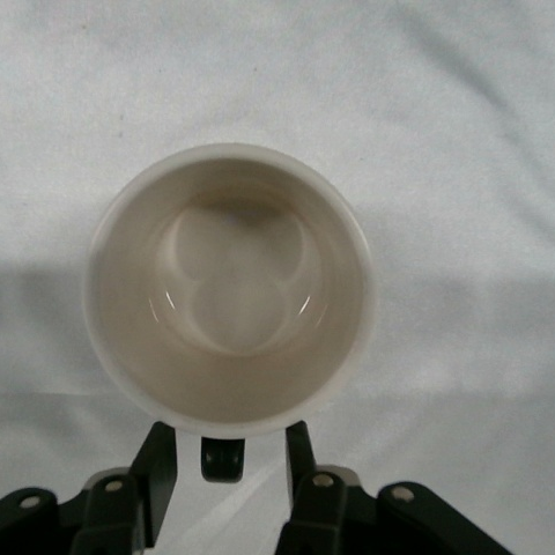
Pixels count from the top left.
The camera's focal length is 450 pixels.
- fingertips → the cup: 8.1 centimeters
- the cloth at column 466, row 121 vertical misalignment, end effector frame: Up 13.1 centimeters
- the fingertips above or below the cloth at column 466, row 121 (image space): Below
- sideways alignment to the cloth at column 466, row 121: Right 11.5 centimeters
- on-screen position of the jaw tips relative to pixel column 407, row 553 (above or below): Above
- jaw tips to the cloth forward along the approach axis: 7.3 centimeters
